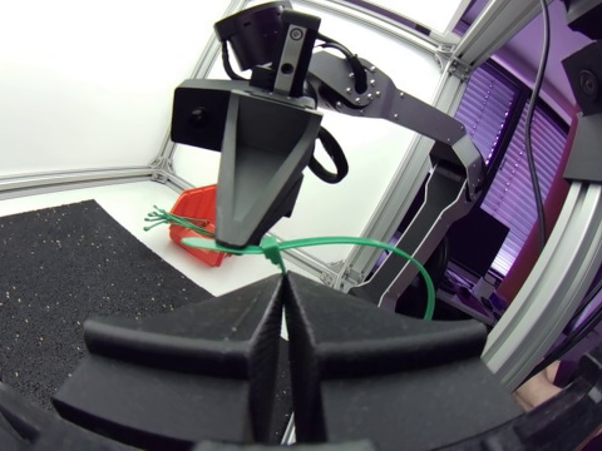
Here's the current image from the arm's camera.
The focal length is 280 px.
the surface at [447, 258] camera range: 821 mm
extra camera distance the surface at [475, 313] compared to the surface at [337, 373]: 1235 mm
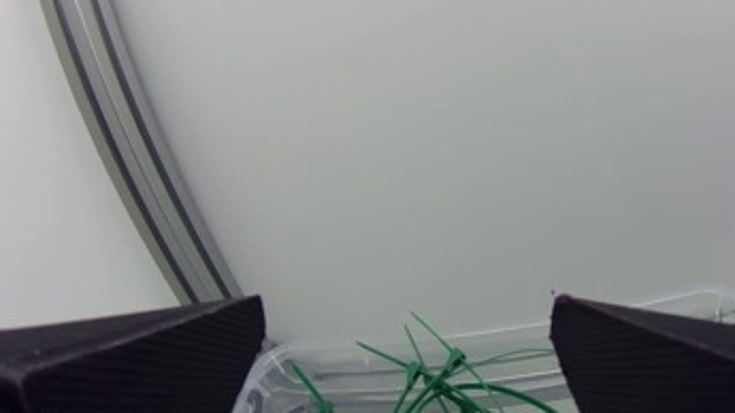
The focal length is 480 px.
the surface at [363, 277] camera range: 412 mm
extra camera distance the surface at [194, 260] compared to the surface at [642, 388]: 325 mm
